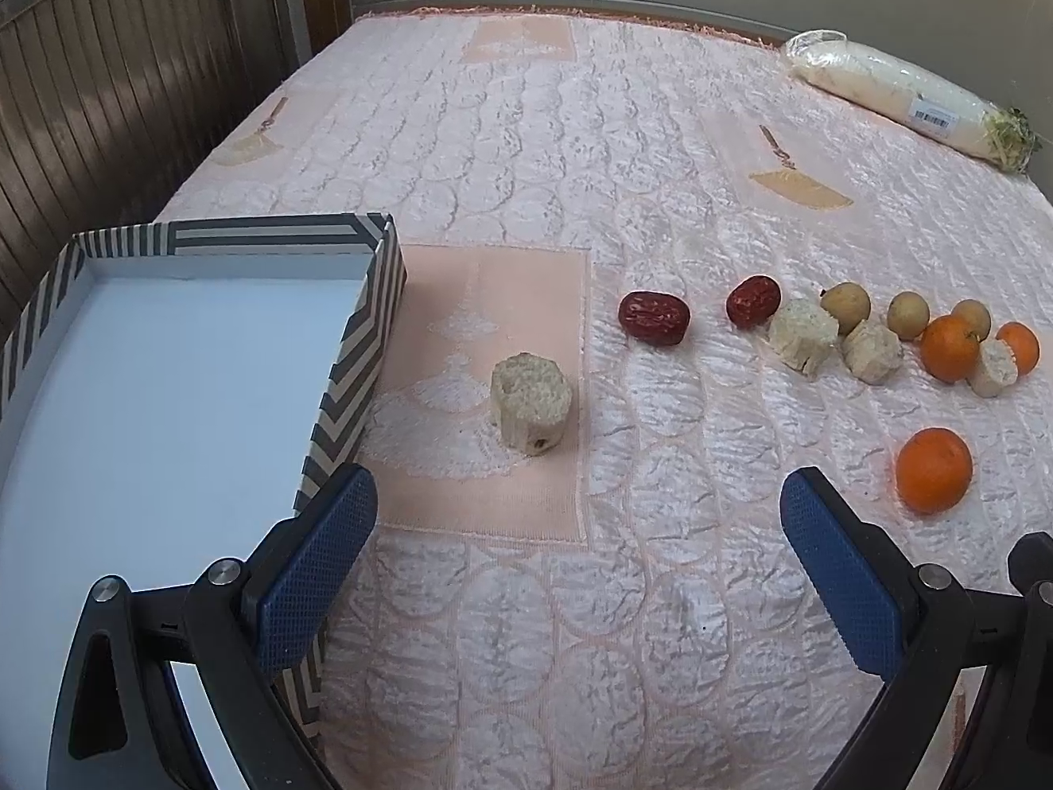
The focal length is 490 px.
Across, is the pale cut chunk @ (530, 403) bigger than 0.5 inches?
a. No
b. Yes
Answer: b
Which one is more in the foreground, the pink quilted bed @ (505, 154) or the pale cut chunk @ (530, 403)?
a. the pale cut chunk
b. the pink quilted bed
Answer: a
How long would a straight line from the striped box @ (346, 345) to the pale cut chunk @ (530, 403) be?
a. 2.4 inches
b. 3.6 inches
c. 1.6 inches
Answer: a
